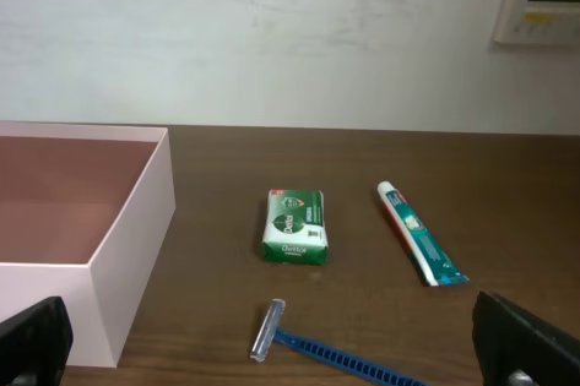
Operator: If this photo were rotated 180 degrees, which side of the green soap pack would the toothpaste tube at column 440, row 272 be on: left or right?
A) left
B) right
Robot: A
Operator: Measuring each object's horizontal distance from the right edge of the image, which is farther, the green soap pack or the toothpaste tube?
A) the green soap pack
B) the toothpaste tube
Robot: A
